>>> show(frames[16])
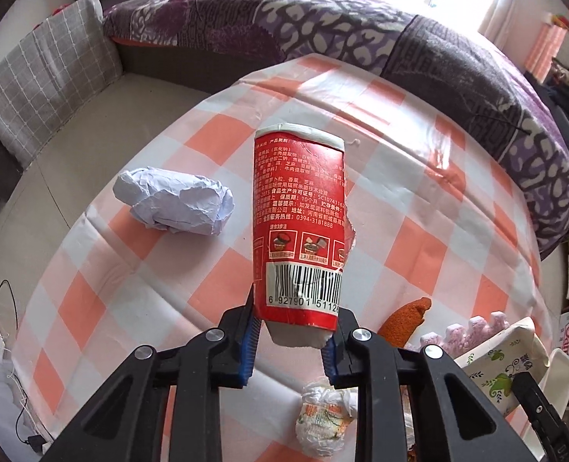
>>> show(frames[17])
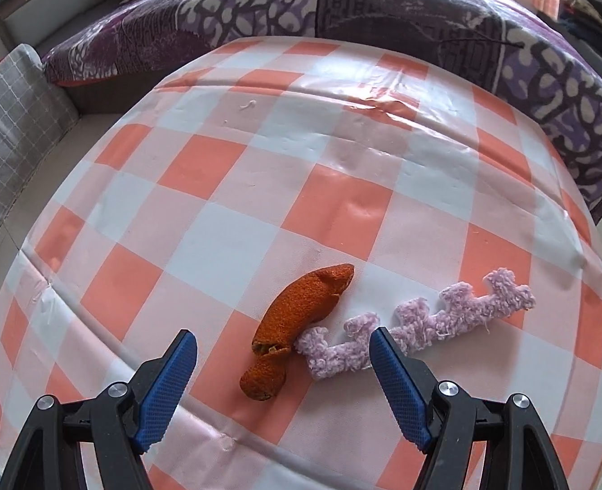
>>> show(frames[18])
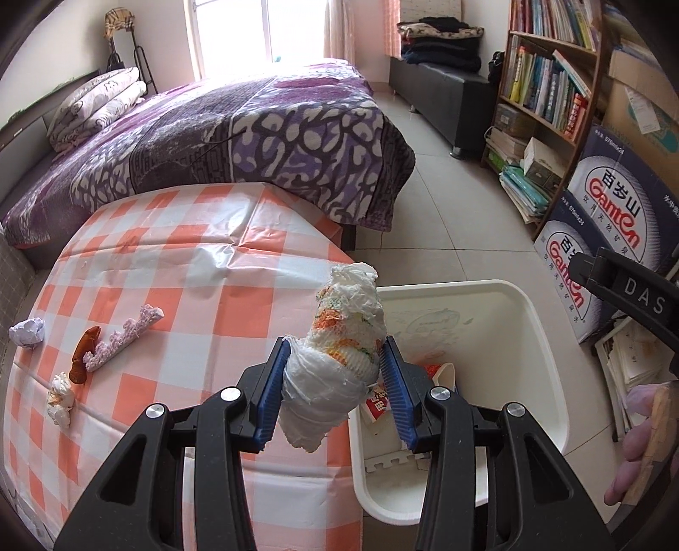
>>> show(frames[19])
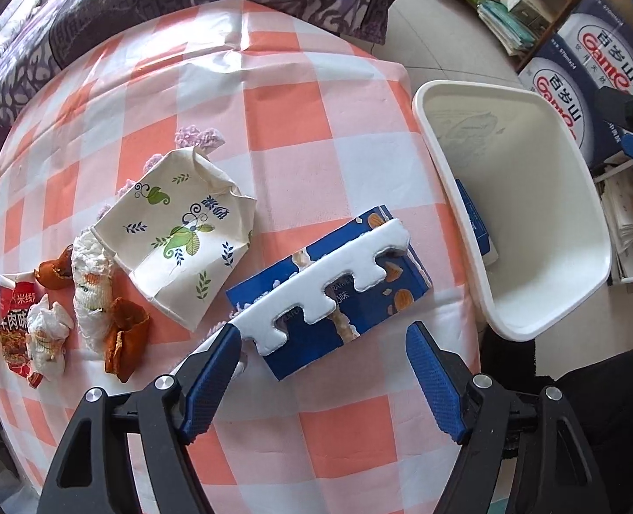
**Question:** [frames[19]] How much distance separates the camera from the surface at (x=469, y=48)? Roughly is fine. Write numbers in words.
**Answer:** Fifty-three centimetres.

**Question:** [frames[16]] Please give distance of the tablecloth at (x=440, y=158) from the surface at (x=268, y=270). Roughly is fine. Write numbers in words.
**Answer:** Twenty-six centimetres.

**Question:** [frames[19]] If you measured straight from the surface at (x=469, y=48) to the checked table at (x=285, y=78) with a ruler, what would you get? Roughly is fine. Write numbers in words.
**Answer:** Seventy-seven centimetres.

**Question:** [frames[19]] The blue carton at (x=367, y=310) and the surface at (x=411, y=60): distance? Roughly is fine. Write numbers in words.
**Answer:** Sixty-six centimetres.

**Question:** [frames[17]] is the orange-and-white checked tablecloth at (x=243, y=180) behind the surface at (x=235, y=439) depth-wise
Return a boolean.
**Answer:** True

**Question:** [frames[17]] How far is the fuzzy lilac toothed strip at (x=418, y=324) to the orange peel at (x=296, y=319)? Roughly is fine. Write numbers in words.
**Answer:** Six centimetres.

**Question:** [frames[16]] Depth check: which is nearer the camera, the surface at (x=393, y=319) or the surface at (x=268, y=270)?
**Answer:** The surface at (x=268, y=270).

